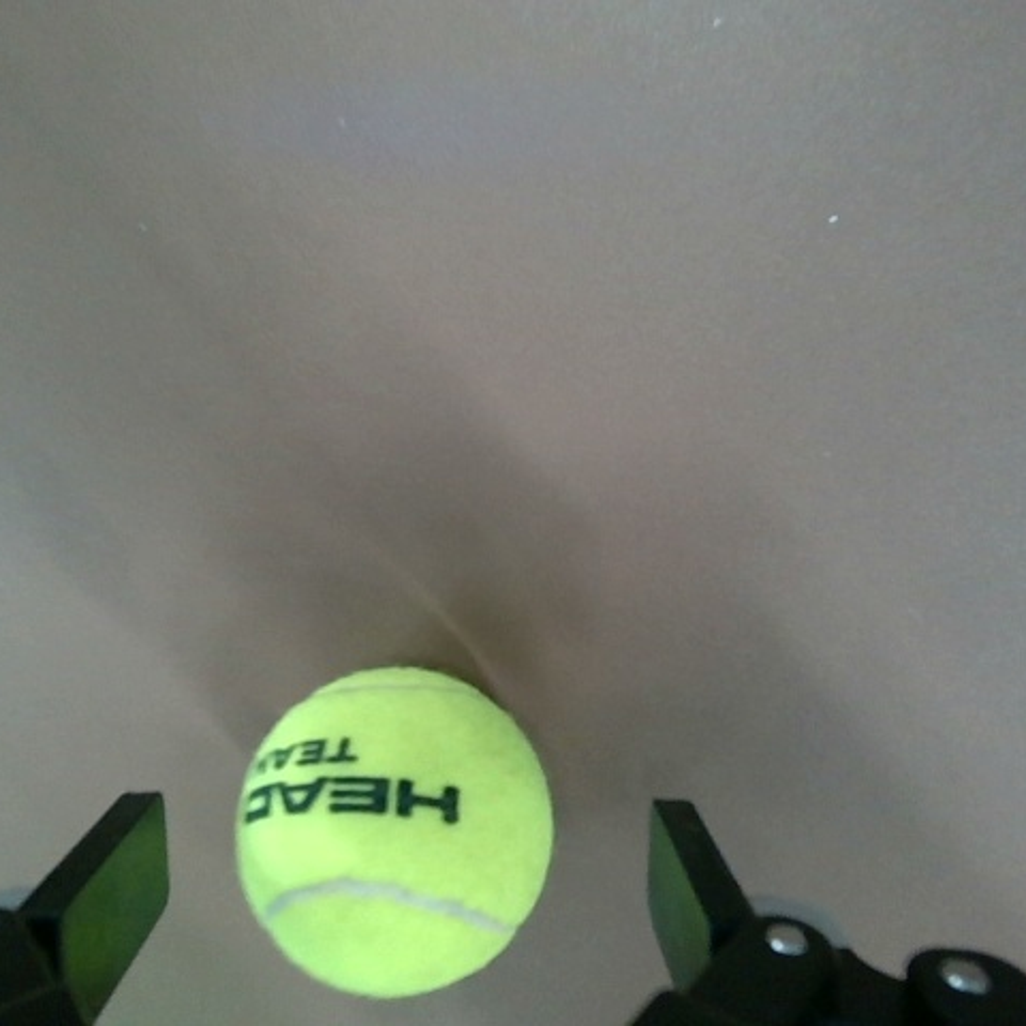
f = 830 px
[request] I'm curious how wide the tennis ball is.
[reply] 2.4 in
